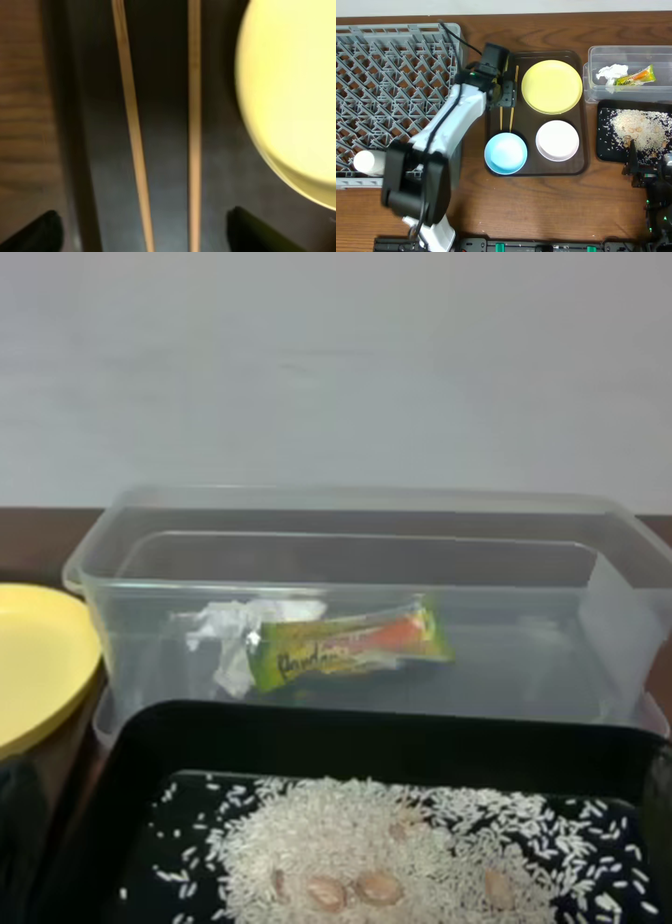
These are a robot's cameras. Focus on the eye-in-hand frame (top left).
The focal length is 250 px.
Query: How far in front of the end effector tip, along its axis, is the yellow plate at x=319, y=98?
Result: 93 millimetres
Query: The yellow plate at x=319, y=98 — left of the gripper or not?
Result: No
Query: From the wrist camera's point of view, how high or low is the yellow plate at x=319, y=98 relative to the gripper's aim?
Result: 21 millimetres up
